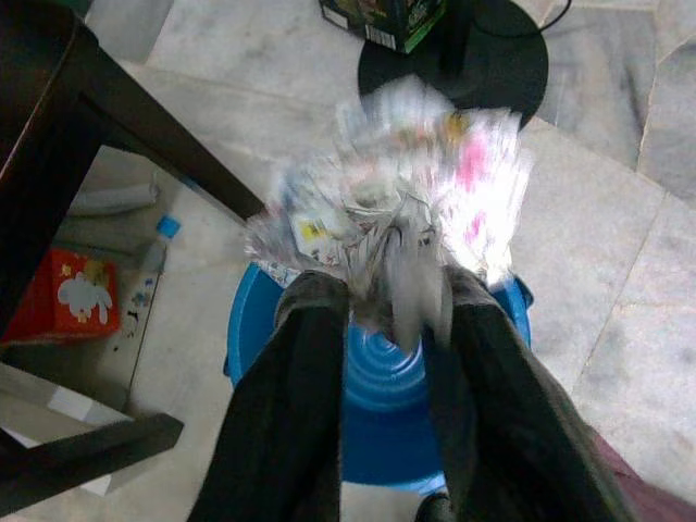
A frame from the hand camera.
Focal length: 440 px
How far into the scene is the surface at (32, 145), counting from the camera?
26.4 cm
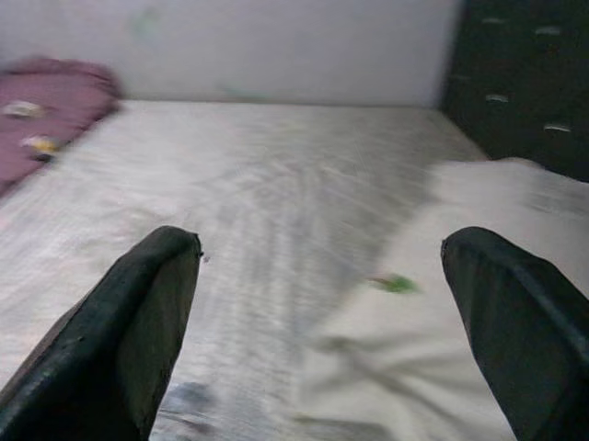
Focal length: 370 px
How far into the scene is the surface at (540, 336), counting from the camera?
6.6 cm
